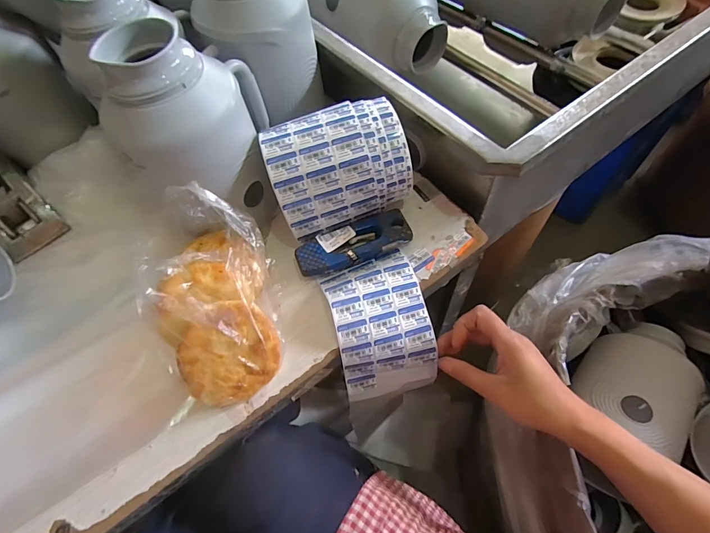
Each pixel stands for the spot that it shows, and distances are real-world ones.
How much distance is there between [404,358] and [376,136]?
0.780 feet

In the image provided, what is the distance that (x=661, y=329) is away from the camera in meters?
0.532

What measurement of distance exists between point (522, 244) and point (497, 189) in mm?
391

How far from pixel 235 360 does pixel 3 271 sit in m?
0.292

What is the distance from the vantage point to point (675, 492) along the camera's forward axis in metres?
0.299

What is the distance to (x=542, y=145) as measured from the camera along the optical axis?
38.7 centimetres

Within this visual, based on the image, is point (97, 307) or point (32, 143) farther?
point (32, 143)

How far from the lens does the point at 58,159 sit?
1.673 feet

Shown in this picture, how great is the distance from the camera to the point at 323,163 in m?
0.393

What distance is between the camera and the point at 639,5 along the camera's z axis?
0.721 m

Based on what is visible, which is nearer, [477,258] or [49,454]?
[49,454]

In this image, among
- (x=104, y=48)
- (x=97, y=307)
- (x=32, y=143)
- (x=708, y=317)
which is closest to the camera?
(x=104, y=48)

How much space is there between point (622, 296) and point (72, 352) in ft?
2.213

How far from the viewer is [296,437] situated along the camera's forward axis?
15.21 inches

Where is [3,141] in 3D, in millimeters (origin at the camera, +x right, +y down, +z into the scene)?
(-447, -159, 489)

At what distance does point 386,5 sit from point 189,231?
42.1 cm

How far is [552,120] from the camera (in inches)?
15.83

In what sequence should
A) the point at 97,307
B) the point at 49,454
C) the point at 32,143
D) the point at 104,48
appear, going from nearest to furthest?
the point at 104,48
the point at 49,454
the point at 97,307
the point at 32,143

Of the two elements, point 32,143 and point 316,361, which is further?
point 32,143

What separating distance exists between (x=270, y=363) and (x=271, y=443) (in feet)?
0.253

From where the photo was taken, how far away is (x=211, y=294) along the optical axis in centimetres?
38.5

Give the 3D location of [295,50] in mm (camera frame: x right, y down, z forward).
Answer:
(-70, -255, 454)

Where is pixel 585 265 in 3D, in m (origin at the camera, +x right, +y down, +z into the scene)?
(0.362, -0.002, 0.601)
